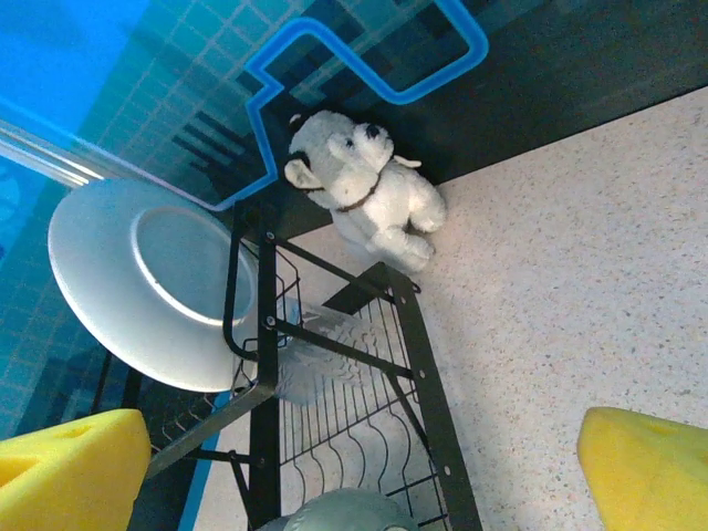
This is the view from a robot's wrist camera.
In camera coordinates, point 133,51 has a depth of 50.2 cm.
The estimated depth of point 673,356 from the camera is 33.7 cm.
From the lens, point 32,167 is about 71.6 cm away.
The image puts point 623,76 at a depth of 40.9 cm.
